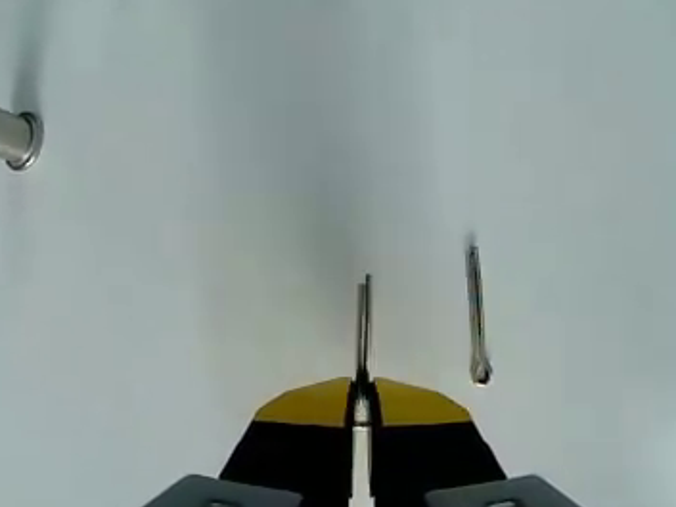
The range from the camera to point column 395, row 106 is 14.2cm.
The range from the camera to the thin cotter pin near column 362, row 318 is 14.5cm.
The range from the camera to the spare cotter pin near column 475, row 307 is 14.5cm.
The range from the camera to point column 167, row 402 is 14.6cm.
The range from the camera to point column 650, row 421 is 14.9cm.
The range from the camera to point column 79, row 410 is 14.6cm.
